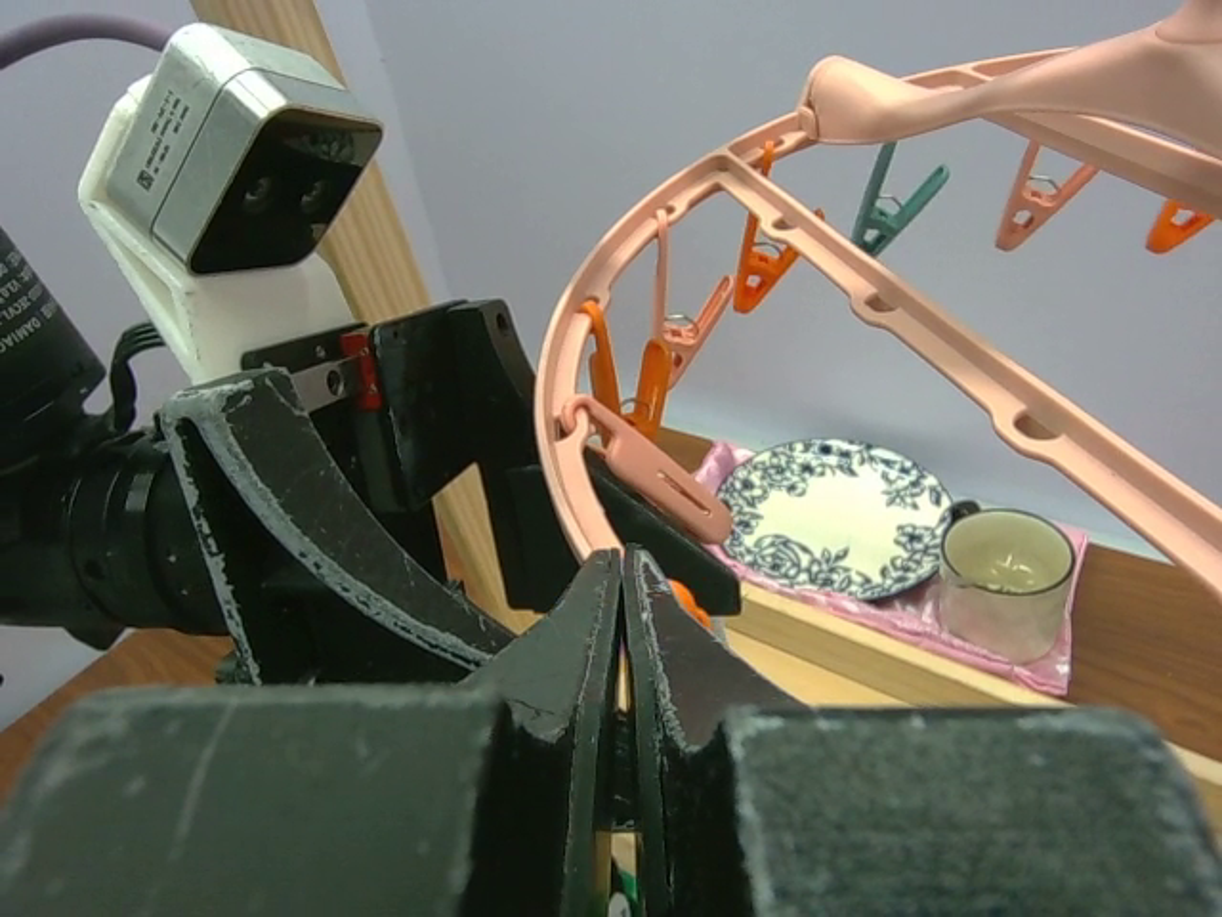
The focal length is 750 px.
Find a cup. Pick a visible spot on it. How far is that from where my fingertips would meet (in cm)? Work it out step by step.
Where the fingertips would meet: at (619, 560), depth ≈ 14.9 cm
Cup: at (1007, 562), depth ≈ 57.3 cm
Forward = object depth − fingertip depth = 57.3 − 14.9 = 42.4 cm
Right of the fingertips ≈ 29.4 cm
Down from the fingertips ≈ 5.3 cm
Total distance = √(forward² + right² + down²) = √(42.4² + 29.4² + 5.3²) = 51.9 cm
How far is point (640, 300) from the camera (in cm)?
81.0
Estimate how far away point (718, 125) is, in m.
0.668
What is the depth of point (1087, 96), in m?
0.186
